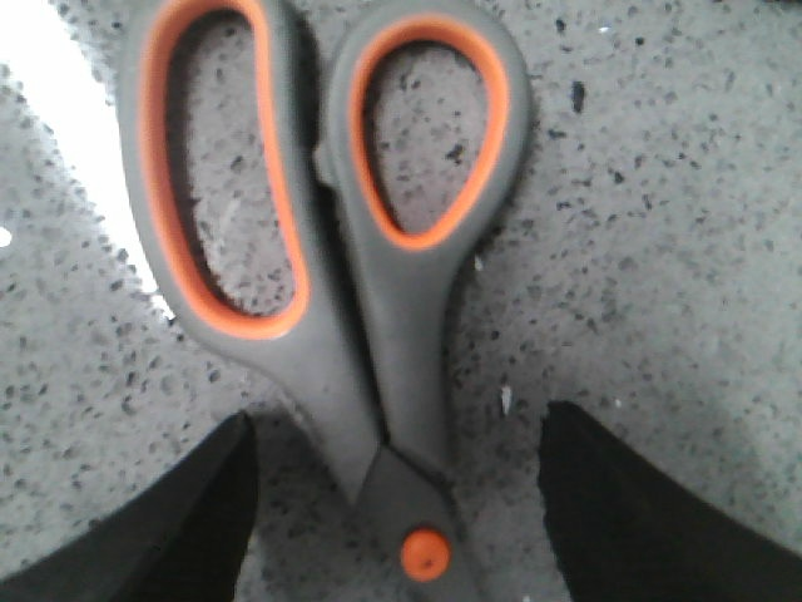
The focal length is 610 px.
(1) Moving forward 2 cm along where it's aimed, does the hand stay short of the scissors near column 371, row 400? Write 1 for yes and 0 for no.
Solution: 0
